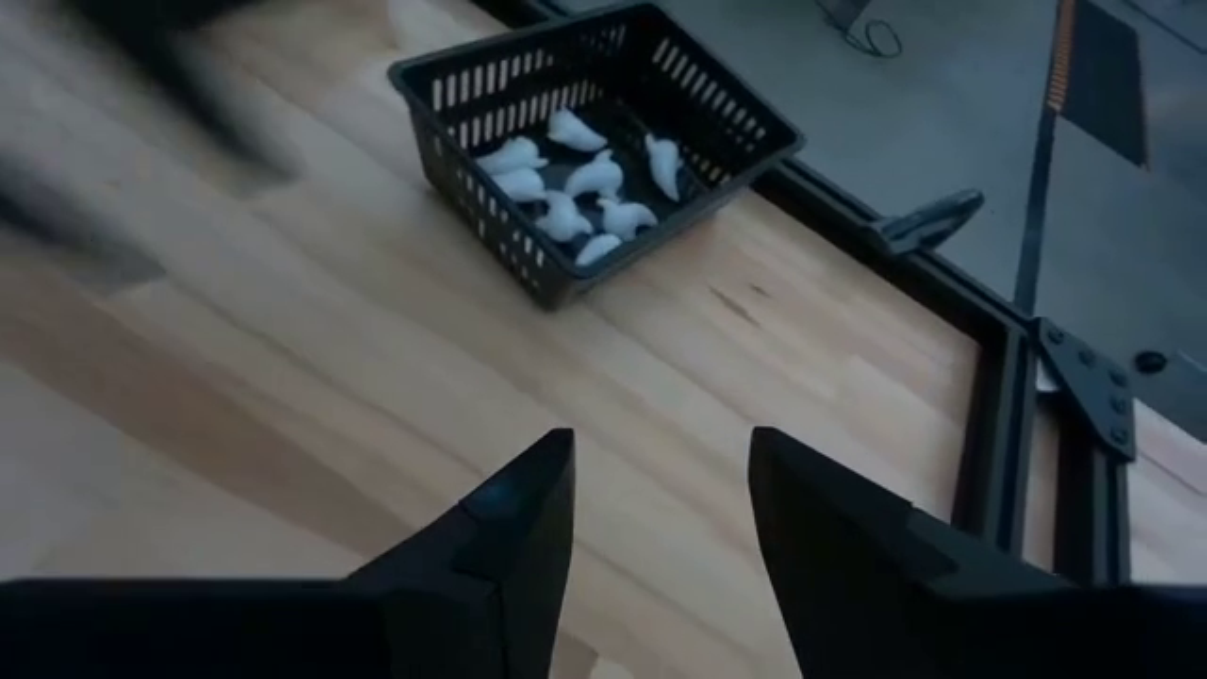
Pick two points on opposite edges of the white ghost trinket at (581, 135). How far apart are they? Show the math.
Real size ≈ 3.0 cm
Opposite edges: (549, 119), (603, 146)
Size in pixels = √((603 - 549)² + (146 - 119)²) = 60 px
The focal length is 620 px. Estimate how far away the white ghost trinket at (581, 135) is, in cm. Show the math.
Depth = focal length · real size / size in pixels = 620 · 3.0 / 60 = 31.0 cm
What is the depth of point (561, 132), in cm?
30.1
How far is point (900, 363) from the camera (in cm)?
31.5
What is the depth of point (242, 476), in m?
0.20
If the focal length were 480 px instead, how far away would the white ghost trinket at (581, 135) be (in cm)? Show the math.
Depth = focal length · real size / size in pixels = 480 · 3.0 / 60 = 24.0 cm
